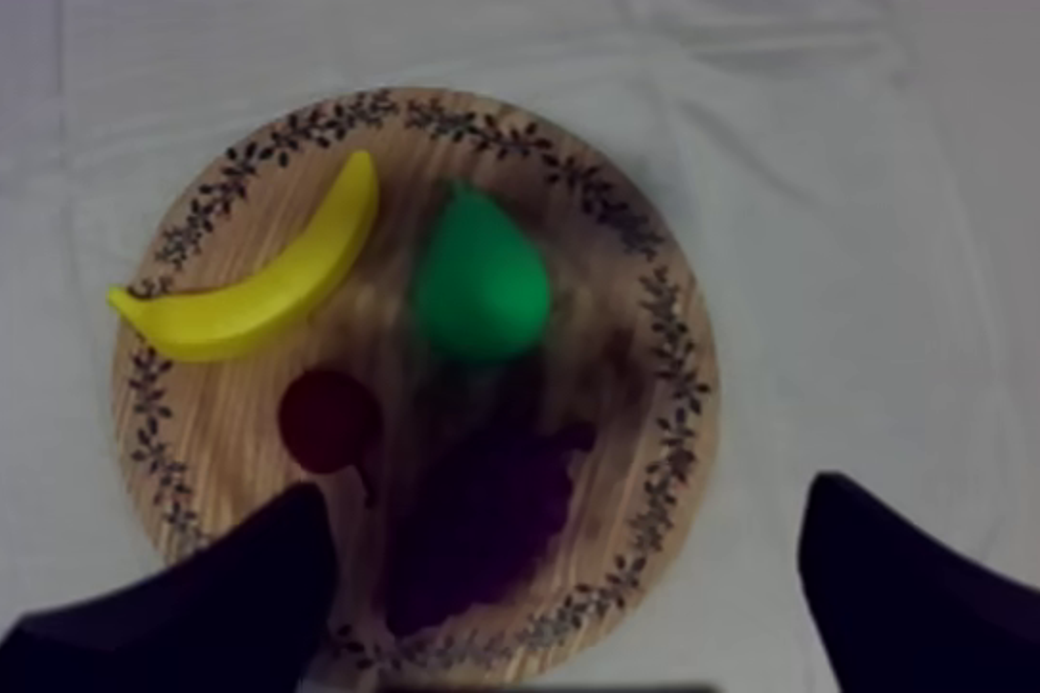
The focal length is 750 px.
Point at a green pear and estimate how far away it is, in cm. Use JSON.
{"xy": [477, 280], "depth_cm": 31.5}
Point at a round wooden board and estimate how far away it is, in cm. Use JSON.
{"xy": [677, 357], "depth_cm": 37.8}
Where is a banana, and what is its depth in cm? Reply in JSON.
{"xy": [249, 290], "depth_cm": 30.6}
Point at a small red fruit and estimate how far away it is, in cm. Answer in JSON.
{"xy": [330, 418], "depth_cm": 30.6}
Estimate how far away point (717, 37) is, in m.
0.414
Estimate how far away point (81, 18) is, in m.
0.321
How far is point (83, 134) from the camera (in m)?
0.319
